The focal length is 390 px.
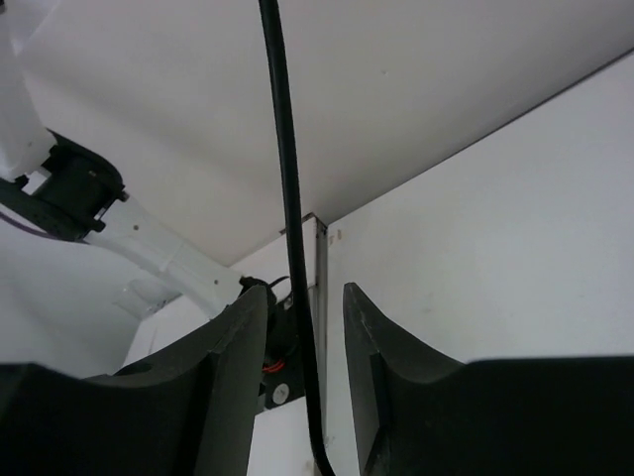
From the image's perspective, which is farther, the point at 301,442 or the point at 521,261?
the point at 301,442

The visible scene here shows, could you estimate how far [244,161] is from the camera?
74.7cm

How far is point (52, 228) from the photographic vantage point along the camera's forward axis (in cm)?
42.3

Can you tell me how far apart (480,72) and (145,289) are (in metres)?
0.931

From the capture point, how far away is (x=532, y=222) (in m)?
0.481

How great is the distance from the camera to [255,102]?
67.3cm

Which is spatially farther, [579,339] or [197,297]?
[197,297]

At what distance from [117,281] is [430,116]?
2.856 feet

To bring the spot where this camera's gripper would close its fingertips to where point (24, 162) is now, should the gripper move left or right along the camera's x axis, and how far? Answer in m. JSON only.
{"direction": "left", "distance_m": 0.289}

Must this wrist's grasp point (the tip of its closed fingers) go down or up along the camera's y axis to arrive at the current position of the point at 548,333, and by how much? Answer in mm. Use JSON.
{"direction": "down", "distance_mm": 73}

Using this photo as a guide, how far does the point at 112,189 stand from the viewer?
1.479ft

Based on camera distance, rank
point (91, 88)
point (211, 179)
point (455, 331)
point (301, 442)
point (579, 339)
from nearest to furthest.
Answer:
point (579, 339)
point (455, 331)
point (301, 442)
point (91, 88)
point (211, 179)

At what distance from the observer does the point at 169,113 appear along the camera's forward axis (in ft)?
2.228

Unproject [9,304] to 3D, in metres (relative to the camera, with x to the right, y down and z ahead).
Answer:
(-0.868, 0.179, 1.084)

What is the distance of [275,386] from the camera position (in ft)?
1.897

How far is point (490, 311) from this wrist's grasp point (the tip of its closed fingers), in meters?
0.361

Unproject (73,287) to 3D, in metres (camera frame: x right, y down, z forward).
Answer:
(-0.663, 0.125, 1.048)

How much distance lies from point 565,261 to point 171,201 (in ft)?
2.275

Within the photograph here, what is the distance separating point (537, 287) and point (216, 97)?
56.2 cm

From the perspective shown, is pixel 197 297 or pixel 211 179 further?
pixel 211 179

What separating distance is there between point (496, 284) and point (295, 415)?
0.311 meters

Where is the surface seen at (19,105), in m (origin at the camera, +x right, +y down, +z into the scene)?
(-0.276, -0.125, 0.357)

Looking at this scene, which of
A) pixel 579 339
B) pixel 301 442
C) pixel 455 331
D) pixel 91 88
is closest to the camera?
pixel 579 339

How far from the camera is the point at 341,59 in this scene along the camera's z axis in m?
0.642

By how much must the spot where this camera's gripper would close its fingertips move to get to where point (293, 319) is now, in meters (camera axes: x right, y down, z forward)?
(-0.036, 0.108, 0.483)

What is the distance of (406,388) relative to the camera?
0.043 metres

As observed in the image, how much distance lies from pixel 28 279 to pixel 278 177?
0.770 meters
